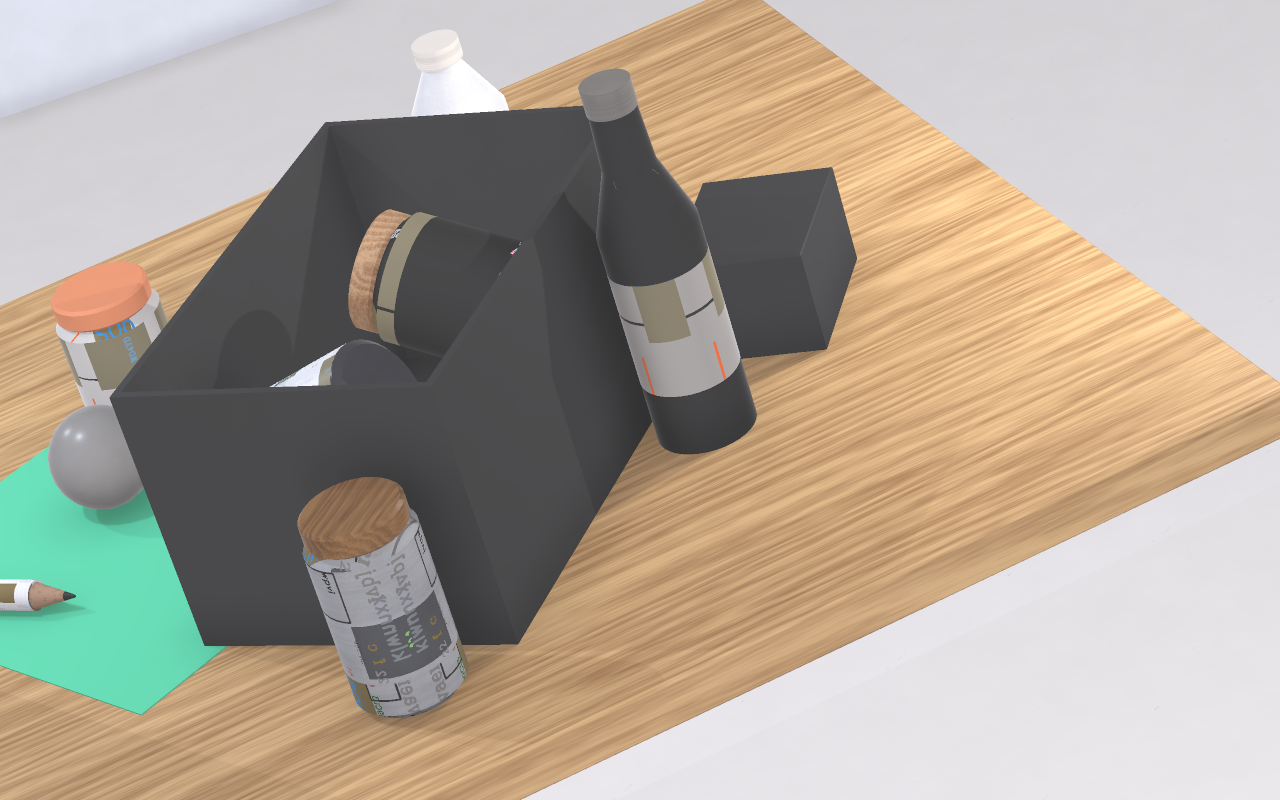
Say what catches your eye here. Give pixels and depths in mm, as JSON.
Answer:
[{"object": "box", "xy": [779, 257], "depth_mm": 2464}, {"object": "jar", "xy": [423, 278], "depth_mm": 2390}]

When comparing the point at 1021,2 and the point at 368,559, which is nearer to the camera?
the point at 368,559

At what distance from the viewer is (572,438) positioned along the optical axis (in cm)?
237.5

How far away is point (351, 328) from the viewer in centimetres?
254.7

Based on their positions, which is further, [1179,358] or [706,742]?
[706,742]

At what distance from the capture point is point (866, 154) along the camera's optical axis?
2690mm

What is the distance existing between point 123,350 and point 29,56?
2641 mm

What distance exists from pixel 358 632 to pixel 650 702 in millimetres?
160

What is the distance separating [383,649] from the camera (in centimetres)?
224.5

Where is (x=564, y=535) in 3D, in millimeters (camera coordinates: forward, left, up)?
(2362, 42, -76)

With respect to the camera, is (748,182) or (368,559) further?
(748,182)

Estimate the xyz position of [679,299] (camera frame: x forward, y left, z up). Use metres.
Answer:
(2.378, -0.022, 0.057)

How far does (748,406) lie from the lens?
2.435 metres

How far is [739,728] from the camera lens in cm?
365.6

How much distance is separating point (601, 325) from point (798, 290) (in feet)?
0.432

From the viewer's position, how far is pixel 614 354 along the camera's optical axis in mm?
2428

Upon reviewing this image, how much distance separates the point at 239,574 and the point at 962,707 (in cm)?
135.3

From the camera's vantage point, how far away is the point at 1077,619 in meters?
3.662
